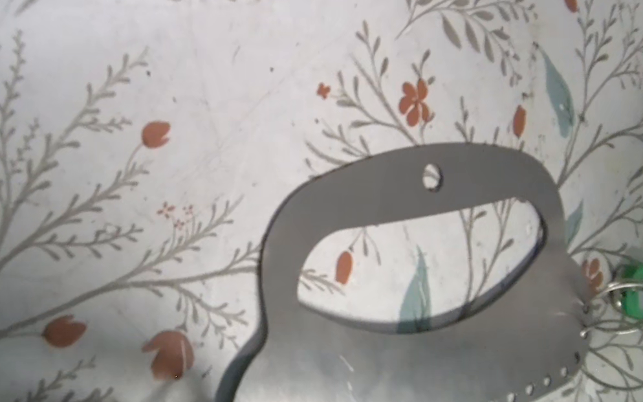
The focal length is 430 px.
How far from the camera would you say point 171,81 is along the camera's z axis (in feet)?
0.31

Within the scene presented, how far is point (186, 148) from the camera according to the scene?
97 millimetres

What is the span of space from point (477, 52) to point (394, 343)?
3.54 inches

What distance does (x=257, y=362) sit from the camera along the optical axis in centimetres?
10.4

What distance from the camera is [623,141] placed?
0.689 ft

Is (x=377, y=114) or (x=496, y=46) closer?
(x=377, y=114)

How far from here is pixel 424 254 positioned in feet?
0.47

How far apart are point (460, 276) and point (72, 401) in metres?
0.12

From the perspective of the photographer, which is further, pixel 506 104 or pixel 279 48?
pixel 506 104

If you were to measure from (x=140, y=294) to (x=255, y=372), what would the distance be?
0.03 metres

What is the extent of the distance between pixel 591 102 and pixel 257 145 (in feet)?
0.47

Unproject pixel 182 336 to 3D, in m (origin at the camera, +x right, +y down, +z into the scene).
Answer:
(-0.032, 0.030, 0.096)

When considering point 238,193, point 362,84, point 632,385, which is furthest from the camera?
point 632,385

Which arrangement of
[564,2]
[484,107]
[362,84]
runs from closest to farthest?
[362,84] < [484,107] < [564,2]

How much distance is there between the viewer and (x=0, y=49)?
0.240 ft

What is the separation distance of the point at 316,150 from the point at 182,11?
0.05 metres

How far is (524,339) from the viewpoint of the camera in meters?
0.17

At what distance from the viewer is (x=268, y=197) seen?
110 millimetres

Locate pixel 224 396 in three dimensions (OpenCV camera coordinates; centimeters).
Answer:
(-2.4, 4.5, 10.3)

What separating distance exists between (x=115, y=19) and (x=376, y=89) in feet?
0.24

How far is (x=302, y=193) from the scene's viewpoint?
11.7 centimetres

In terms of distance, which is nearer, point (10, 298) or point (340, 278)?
point (10, 298)

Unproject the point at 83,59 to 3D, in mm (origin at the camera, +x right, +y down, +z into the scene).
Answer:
(-49, -28, 83)
